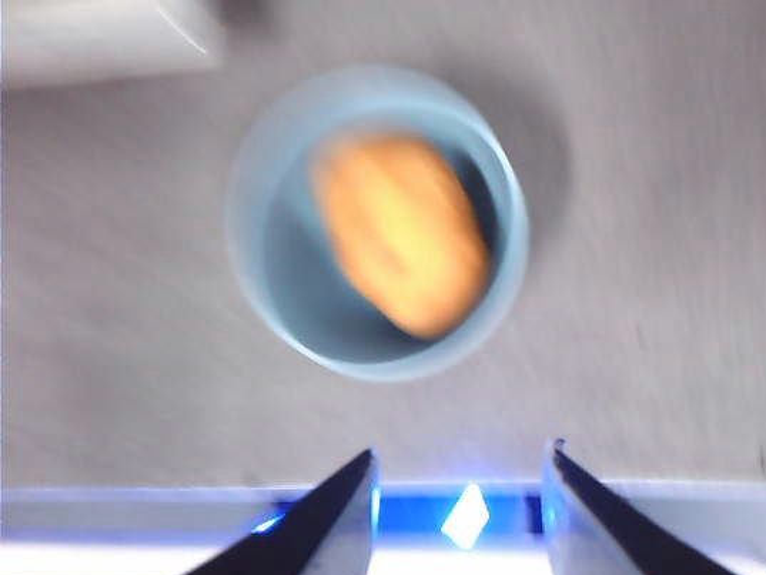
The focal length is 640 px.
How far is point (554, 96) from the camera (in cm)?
30.3
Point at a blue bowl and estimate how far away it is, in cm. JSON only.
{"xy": [295, 288], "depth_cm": 28.7}
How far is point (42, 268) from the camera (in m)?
0.361
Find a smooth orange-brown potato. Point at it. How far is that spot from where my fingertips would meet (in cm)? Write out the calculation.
Where the fingertips would meet: at (467, 464), depth ≈ 13.4 cm
Smooth orange-brown potato: at (407, 241), depth ≈ 25.8 cm
Forward = object depth - fingertip depth = 25.8 - 13.4 = 12.4 cm
Right of the fingertips ≈ -2.4 cm
Down from the fingertips ≈ -6.6 cm
Straight-line distance = sqrt(forward^2 + right^2 + down^2) = sqrt(12.4^2 + (-2.4)^2 + (-6.6)^2) = 14.3 cm
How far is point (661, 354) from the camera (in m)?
0.297
